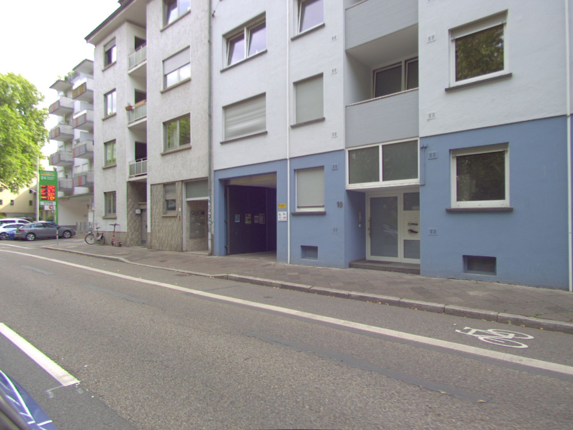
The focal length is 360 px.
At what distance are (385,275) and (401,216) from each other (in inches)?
79.8

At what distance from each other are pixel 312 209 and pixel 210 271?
3.74 m

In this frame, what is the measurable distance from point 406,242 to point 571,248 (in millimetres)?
4039

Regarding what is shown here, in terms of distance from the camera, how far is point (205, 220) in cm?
1676

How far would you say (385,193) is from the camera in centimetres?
1055

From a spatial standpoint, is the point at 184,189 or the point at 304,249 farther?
the point at 184,189

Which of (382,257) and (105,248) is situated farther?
(105,248)

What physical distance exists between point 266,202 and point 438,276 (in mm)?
9029

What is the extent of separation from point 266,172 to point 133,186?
10771mm

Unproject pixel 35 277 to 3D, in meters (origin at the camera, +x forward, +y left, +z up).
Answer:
(10.54, 7.19, -1.74)

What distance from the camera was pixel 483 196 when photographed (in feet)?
26.0

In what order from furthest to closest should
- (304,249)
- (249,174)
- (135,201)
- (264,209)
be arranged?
1. (135,201)
2. (264,209)
3. (249,174)
4. (304,249)

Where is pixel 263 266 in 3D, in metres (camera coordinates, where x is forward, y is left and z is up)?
(11.66, 0.72, -1.62)

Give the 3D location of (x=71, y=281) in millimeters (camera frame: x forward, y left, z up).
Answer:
(9843, 5767, -1724)

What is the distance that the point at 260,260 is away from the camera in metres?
13.2

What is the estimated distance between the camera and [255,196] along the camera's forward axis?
15.6 meters

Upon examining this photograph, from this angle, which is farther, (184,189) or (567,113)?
(184,189)

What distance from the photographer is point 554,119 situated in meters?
6.87

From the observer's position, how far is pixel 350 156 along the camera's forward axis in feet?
33.9

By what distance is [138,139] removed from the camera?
20.1m

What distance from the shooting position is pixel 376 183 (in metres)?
9.56

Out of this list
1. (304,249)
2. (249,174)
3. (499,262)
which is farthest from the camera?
(249,174)

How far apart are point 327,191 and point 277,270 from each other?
2720mm
